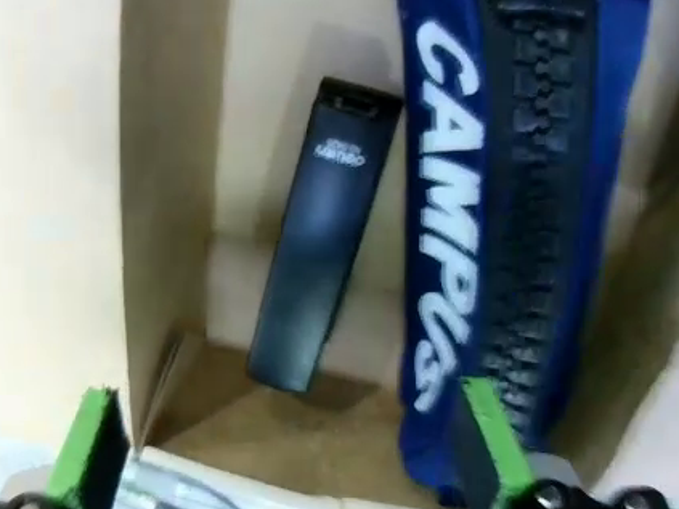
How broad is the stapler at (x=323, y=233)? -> About 3.0 cm
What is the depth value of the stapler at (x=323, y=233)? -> About 21.4 cm
